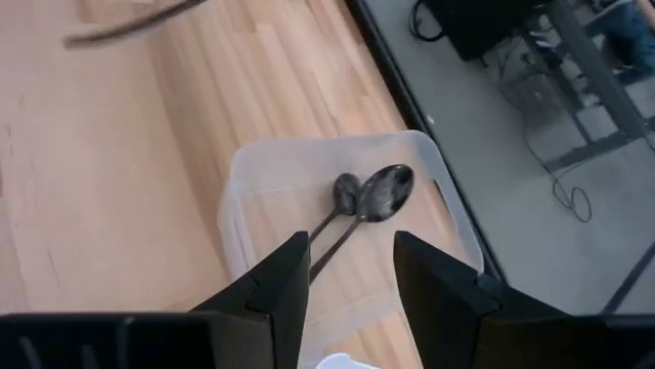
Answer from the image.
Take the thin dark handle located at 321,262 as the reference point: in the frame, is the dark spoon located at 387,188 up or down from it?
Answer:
up
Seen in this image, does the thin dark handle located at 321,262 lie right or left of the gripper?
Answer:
left
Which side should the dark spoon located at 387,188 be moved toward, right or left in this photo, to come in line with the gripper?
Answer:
left
